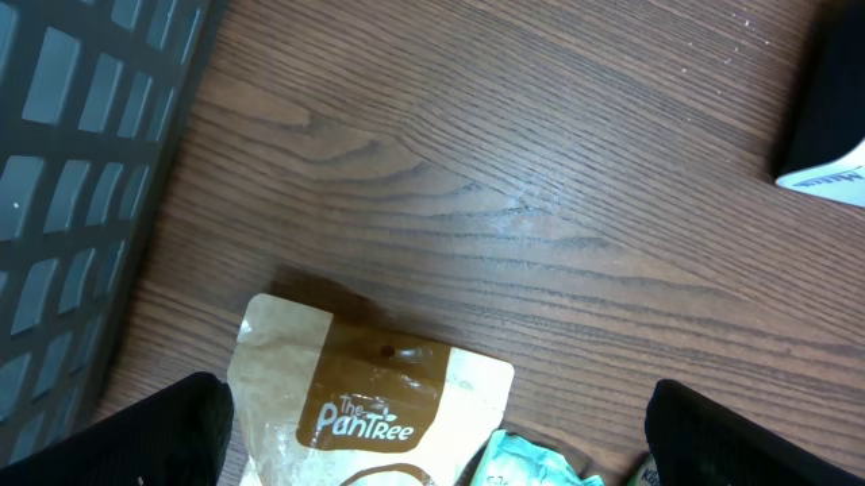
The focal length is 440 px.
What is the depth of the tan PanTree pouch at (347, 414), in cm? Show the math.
Actual span ≈ 14.1 cm
Edge pixels: (230, 382), (476, 451)
Span in pixels = √((476 − 230)² + (451 − 382)²) = 255 px
Depth = focal length × actual span / span in pixels = 440 × 14.1 / 255 = 24.3 cm
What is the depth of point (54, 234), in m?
0.147
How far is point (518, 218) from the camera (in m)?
0.255
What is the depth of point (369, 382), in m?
0.228
